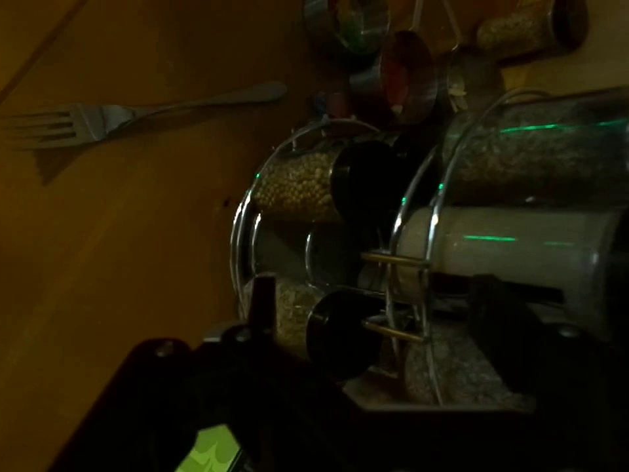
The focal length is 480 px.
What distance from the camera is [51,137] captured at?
0.804ft

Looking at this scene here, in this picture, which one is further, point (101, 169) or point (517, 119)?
point (101, 169)

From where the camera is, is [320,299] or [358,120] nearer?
[320,299]

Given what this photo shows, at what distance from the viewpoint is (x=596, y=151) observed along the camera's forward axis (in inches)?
7.93

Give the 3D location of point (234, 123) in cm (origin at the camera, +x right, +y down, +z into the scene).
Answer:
(-5.4, -7.5, 31.8)

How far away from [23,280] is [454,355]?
21.6cm

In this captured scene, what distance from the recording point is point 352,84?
1.257 feet

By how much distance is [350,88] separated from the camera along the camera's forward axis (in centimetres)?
38.4

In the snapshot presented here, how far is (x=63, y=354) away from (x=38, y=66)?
15.3cm

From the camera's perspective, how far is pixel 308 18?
1.146ft

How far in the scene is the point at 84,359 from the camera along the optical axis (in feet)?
0.867

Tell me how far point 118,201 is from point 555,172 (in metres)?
0.224

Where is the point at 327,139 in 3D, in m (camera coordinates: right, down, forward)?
(0.010, -0.072, 0.359)

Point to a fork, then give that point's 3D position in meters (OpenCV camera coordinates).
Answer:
(118, 119), at (-0.110, -0.065, 0.265)

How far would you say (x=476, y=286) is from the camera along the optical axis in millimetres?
160

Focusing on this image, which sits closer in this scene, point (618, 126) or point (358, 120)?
point (618, 126)

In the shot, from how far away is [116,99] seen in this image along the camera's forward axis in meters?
0.266

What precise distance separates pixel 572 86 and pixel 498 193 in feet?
0.941
